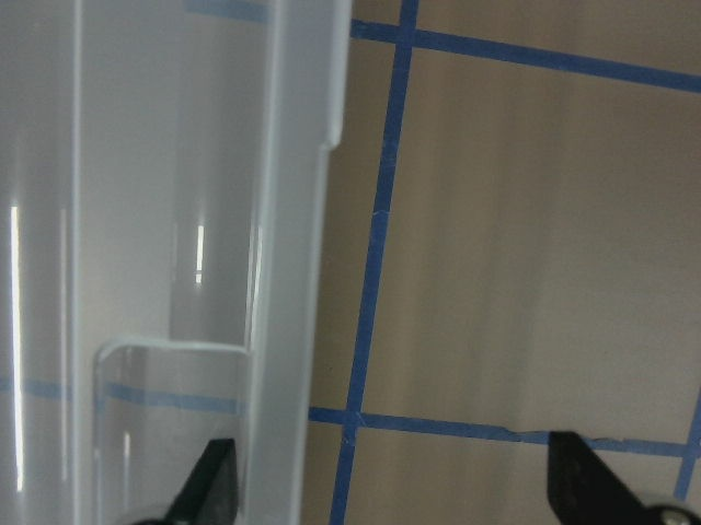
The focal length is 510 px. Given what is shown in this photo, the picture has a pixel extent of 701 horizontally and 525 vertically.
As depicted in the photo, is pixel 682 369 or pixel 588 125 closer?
pixel 588 125

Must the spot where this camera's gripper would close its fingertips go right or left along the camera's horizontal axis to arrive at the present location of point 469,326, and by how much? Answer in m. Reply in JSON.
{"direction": "right", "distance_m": 0.063}

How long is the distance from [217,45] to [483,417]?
0.285 m

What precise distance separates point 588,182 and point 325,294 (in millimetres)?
178

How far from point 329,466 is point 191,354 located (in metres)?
0.118

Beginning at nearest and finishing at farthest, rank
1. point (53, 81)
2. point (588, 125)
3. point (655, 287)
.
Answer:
point (53, 81), point (588, 125), point (655, 287)

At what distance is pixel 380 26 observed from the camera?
0.294 m

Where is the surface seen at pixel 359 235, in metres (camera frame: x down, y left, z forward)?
(-0.017, -0.004, 0.314)

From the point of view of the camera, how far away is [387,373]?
0.331 meters

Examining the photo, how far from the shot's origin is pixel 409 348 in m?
0.329

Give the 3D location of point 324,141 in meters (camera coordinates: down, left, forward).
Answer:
(-0.072, 0.017, 0.304)

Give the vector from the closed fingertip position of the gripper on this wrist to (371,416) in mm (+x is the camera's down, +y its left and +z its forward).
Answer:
(44, -1, 175)

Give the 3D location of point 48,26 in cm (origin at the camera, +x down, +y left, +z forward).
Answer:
(-13.2, 17.0, 28.3)

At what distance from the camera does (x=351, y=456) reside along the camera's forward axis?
339 mm

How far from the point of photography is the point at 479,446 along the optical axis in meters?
0.343

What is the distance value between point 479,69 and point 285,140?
0.122m

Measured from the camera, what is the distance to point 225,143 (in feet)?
0.986

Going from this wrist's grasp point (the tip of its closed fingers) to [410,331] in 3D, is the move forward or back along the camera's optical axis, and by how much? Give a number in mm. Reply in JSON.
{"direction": "forward", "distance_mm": 167}

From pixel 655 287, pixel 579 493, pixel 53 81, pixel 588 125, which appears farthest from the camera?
pixel 655 287

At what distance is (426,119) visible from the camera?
1.000 feet

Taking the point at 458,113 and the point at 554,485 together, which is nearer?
the point at 554,485

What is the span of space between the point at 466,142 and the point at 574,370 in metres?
0.167

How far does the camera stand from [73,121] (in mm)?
294

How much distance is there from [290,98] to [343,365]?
0.551ft

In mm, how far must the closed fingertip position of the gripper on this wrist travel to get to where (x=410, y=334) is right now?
169

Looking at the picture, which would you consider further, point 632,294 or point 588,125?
point 632,294

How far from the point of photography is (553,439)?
0.143 meters
